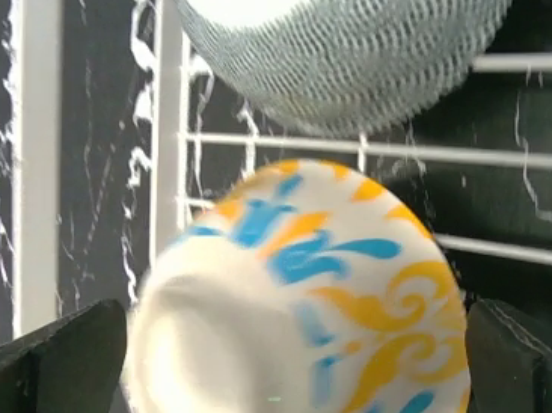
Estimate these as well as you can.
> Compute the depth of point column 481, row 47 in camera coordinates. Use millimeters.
Somewhere near 163mm.
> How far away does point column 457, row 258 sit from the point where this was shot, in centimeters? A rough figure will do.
Maybe 22cm.
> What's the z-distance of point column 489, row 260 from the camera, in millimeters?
Looks like 209mm.
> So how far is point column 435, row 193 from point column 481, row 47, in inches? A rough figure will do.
It's about 3in.
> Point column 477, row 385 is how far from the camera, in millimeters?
Depth: 135mm.
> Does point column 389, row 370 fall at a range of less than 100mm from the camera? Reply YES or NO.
NO
